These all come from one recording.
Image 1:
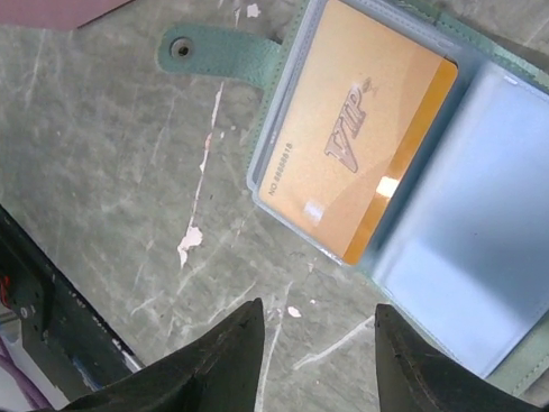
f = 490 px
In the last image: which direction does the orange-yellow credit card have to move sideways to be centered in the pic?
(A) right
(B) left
B

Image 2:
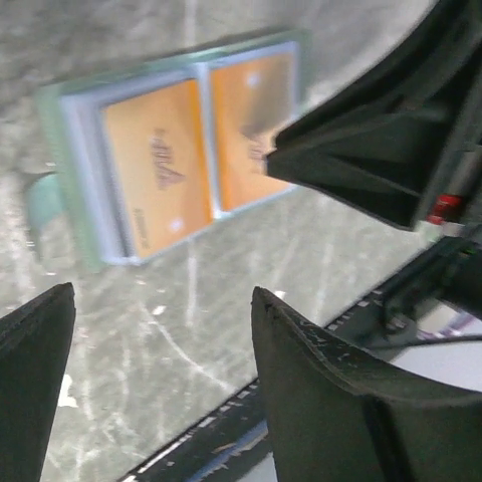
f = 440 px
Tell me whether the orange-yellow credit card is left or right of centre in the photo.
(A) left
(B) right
A

